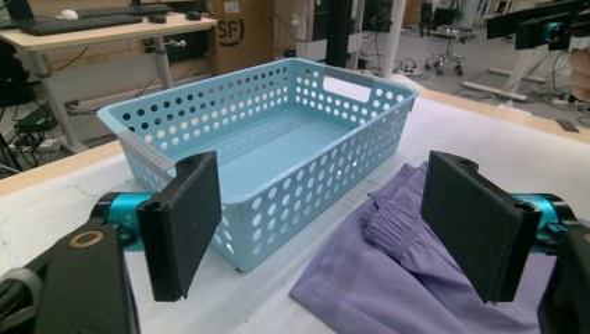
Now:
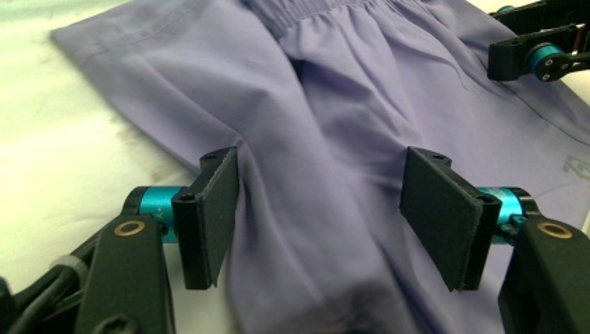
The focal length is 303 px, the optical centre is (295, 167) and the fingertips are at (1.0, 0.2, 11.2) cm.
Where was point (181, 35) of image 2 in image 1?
[354, 280]
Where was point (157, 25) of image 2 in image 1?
[337, 276]
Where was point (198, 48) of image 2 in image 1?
[367, 287]
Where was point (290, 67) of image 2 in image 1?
[417, 281]
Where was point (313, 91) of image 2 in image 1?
[437, 290]
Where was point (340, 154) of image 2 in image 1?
[471, 326]
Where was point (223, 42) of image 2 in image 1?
[378, 280]
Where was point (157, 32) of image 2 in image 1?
[339, 280]
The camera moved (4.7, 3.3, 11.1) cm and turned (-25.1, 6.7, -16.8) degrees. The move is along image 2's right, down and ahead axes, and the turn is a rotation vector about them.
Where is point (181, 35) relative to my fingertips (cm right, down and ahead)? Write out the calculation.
Match in image 1: (354, 280)
Lens distortion: small
Corrected for the turn = (354, 280) rotated by (25.1, -6.7, 16.8) degrees = (301, 150)
Disparity in x = 301 − 181 = 120 px
Pixels from centre = 301 − 295 = 6 px
Depth = (focal length × move right − pixels from centre × move ahead) ÷ disparity = (303 × 4.7 − 6 × 11.1) ÷ 120 = (1424.1 − 66.6) ÷ 120 = 1357.5 ÷ 120 = 11.3 cm
Right of the camera = (x − centre x) × depth ÷ focal length = (181 − 295) × 11.3 ÷ 303 = -4.3 cm
Down from the camera = (y − centre y) × depth ÷ focal length = (35 − 167) × 11.3 ÷ 303 = -4.9 cm
Offset = (right, down, depth) − fingertips = (-4.3, -4.9, 11.3) − (1.0, 0.2, 11.2) = (-5.3, -5.1, 0.1) cm
Between the fingers? no
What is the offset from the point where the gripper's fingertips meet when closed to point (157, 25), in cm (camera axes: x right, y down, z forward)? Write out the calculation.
Match in image 1: (337, 276)
Lens distortion: small
Corrected for the turn = (337, 276) rotated by (25.1, -6.7, 16.8) degrees = (288, 142)
Disparity in x = 288 − 157 = 131 px
Pixels from centre = 288 − 295 = -7 px
Depth = (focal length × move right − pixels from centre × move ahead) ÷ disparity = (303 × 4.7 − (-7) × 11.1) ÷ 131 = (1424.1 − (-77.7)) ÷ 131 = 1501.8 ÷ 131 = 11.5 cm
Right of the camera = (x − centre x) × depth ÷ focal length = (157 − 295) × 11.5 ÷ 303 = -5.2 cm
Down from the camera = (y − centre y) × depth ÷ focal length = (25 − 167) × 11.5 ÷ 303 = -5.4 cm
Offset = (right, down, depth) − fingertips = (-5.2, -5.4, 11.5) − (1.0, 0.2, 11.2) = (-6.2, -5.6, 0.3) cm
Between the fingers? no
